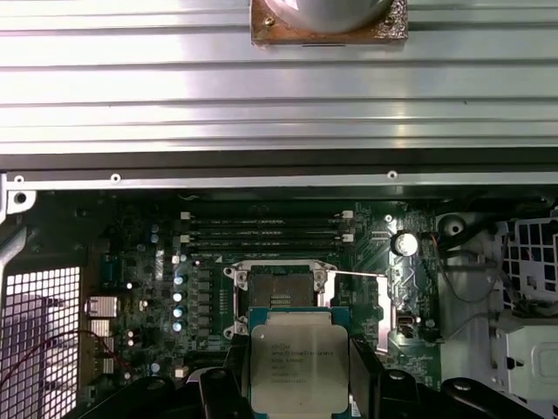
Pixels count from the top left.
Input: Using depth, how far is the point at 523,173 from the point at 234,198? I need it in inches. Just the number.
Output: 8.8
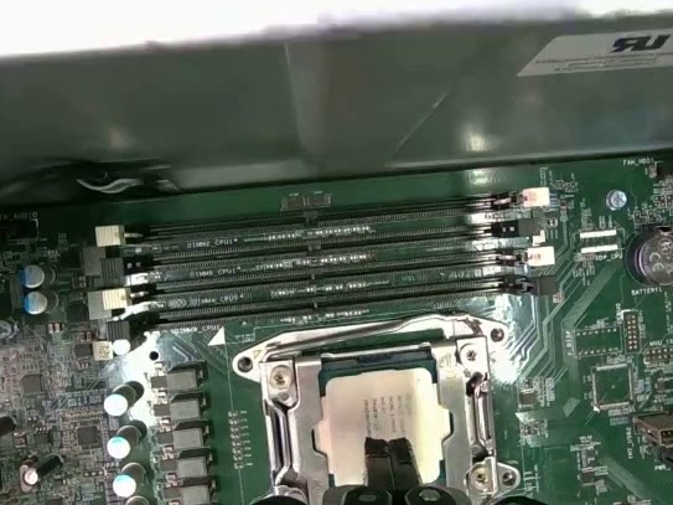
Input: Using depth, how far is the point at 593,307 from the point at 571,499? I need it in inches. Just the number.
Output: 3.0
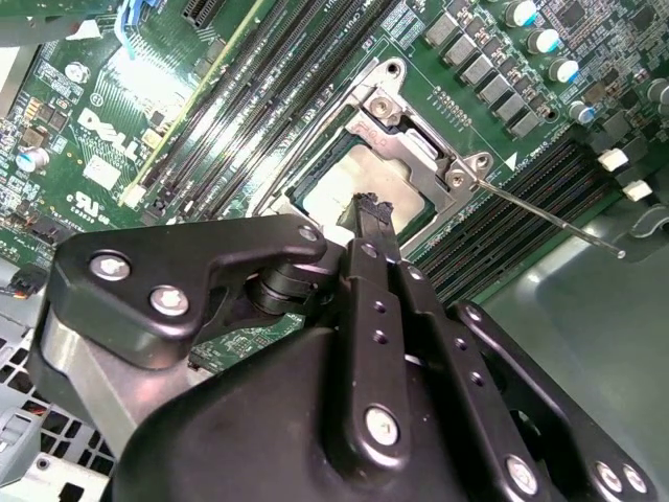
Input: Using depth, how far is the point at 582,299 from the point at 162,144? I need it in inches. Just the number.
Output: 7.6
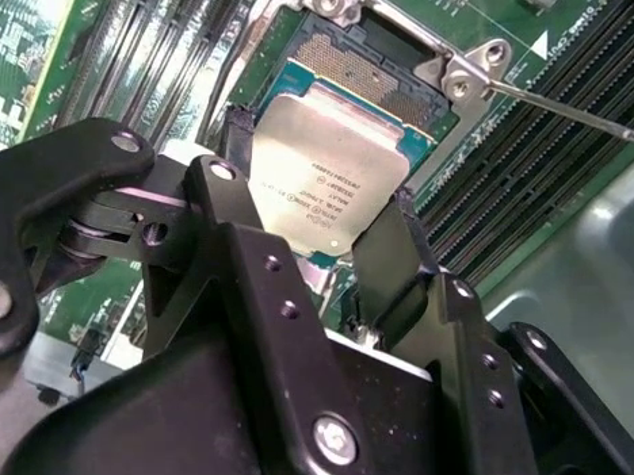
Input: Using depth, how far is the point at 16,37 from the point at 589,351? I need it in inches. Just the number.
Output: 7.8
